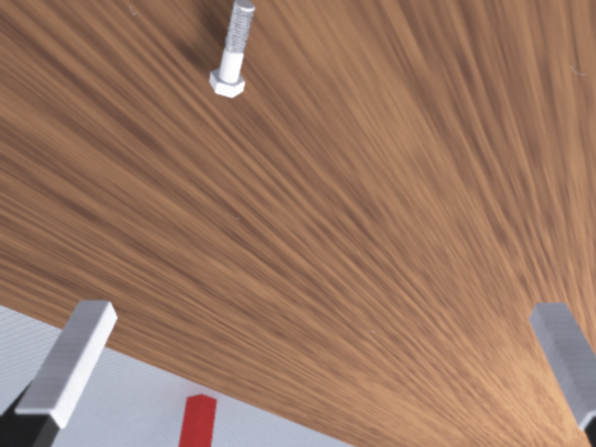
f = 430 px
Compared with the fingertips, the bolt at column 233, row 50 sits off to the side by 3.6 cm to the left.
Lining my fingers up with the spot at column 200, row 347 takes a sideways move of 12.0 cm to the left.
Straight-line range from the fingertips to the spot at column 355, row 47: 11.9 cm.
The forward distance from the fingertips along the tool axis to the bolt at column 233, row 50 is 10.2 cm.
For the fingertips to be even with the spot at column 200, row 347, the arm must advance 18.0 cm.
